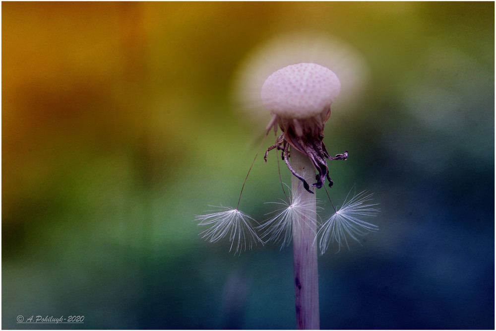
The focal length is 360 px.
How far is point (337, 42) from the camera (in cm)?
4.8
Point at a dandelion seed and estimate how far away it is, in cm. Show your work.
Location: (229, 228)
Opposite edges: (195, 217), (261, 240)
Apparent size = sqrt((261 - 195)**2 + (240 - 217)**2) = 70 px
Actual size ~ 1.0 cm
Depth = focal length * actual size / apparent size = 360 * 1.0 / 70 = 5.1 cm
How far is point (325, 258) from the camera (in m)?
0.054
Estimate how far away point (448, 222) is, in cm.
5.2
